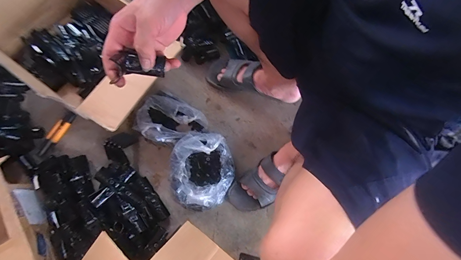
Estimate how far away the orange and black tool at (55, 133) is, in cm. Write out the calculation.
Edge pixels: (73, 113), (38, 155)
Real size parallel to the image plane ≈ 16.1 cm
Size in pixels = √((73 − 38)² + (155 − 113)²) = 55 px
Focal length ≈ 260 px
Distance = focal length × real size ÷ size in pixels = 260 × 16.1 ÷ 55 = 76.1 cm
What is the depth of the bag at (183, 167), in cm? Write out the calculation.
Edge pixels: (202, 132), (202, 211)
Real size parallel to the image plane ≈ 20.5 cm
Size in pixels = 211 − 132 = 79 px
Distance = focal length × real size ÷ size in pixels = 260 × 20.5 ÷ 79 = 67.5 cm
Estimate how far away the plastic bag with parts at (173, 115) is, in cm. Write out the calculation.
Edge pixels: (148, 96), (206, 131)
Real size parallel to the image plane ≈ 19.3 cm
Size in pixels = √((206 − 148)² + (131 − 96)²) = 68 px
Distance = focal length × real size ÷ size in pixels = 260 × 19.3 ÷ 68 = 73.8 cm
